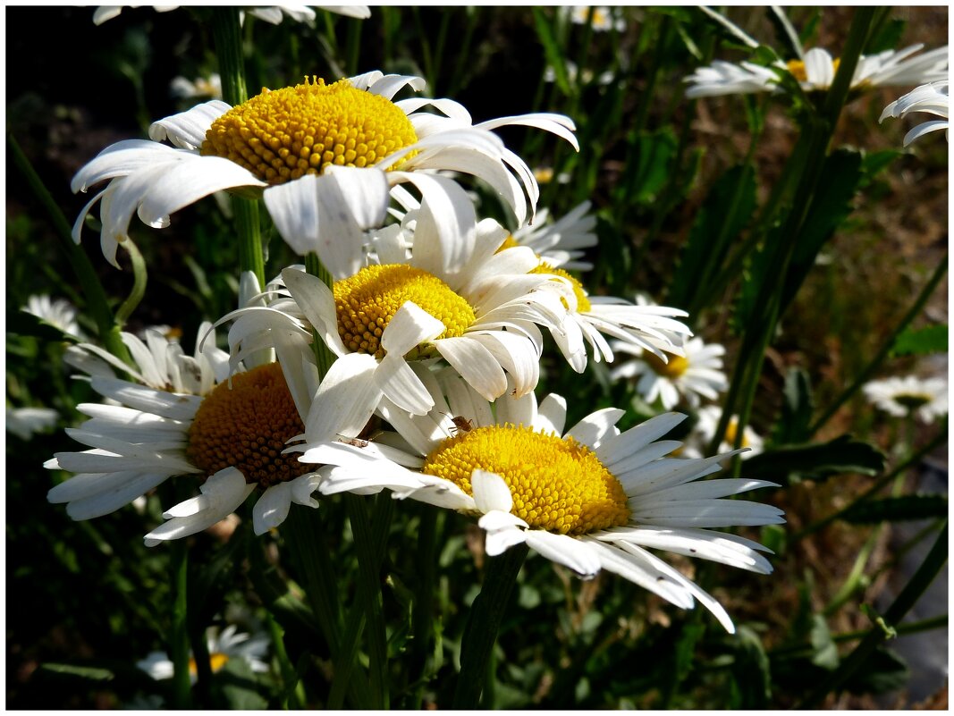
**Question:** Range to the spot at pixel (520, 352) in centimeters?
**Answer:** 15.1 centimetres

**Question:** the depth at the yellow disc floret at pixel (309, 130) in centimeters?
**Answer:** 14.7 centimetres

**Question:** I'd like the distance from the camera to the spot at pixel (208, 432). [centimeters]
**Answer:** 16.3 centimetres

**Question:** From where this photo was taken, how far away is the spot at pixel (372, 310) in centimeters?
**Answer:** 15.6 centimetres

